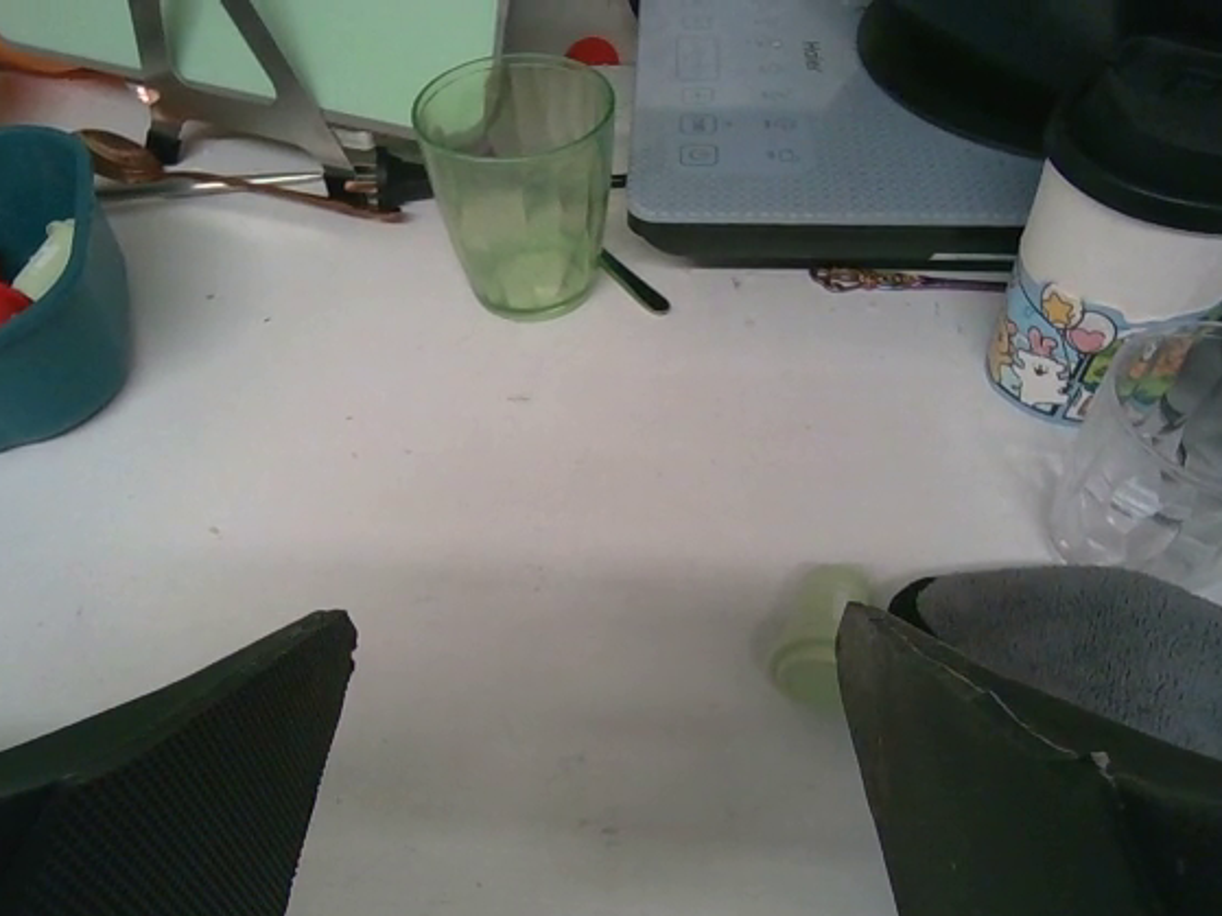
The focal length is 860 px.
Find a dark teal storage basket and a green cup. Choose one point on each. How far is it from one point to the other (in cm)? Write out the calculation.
Dark teal storage basket: pixel (27, 381), depth: about 33.8 cm
Green cup: pixel (512, 130), depth: about 39.2 cm
Offset in the image plane: about 22.6 cm
Depth offset = 39.2 - 33.8 = 5.4 cm
Straight-line distance = sqrt(offset in the image plane^2 + depth offset^2) = sqrt(22.6^2 + 5.4^2) = 23.2 cm
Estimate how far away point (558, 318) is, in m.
0.403
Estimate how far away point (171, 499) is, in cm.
35.0
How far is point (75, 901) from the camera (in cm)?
7.4
